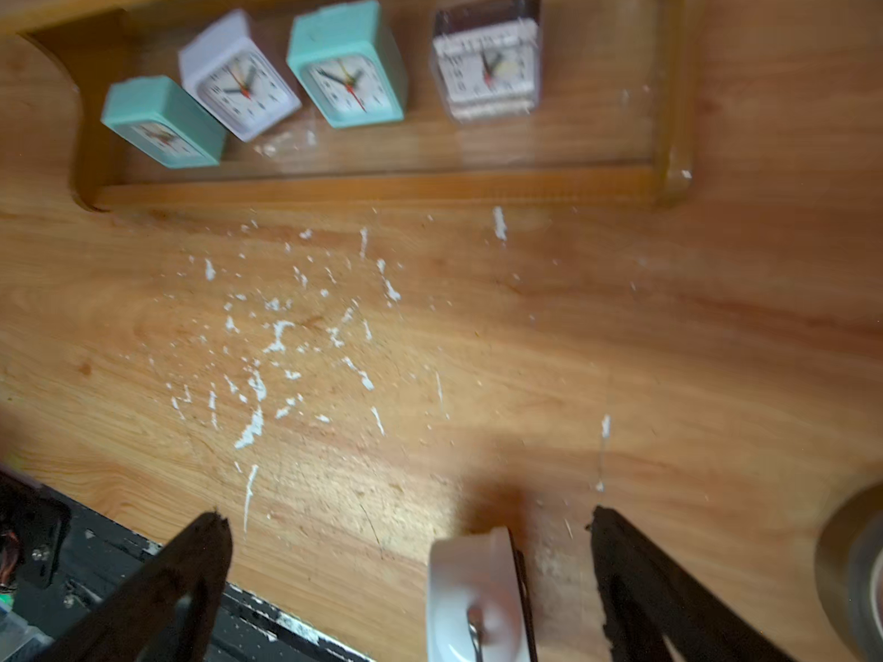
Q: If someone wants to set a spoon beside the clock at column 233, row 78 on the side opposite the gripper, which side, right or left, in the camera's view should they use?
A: Left
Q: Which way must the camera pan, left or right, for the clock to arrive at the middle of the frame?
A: Left
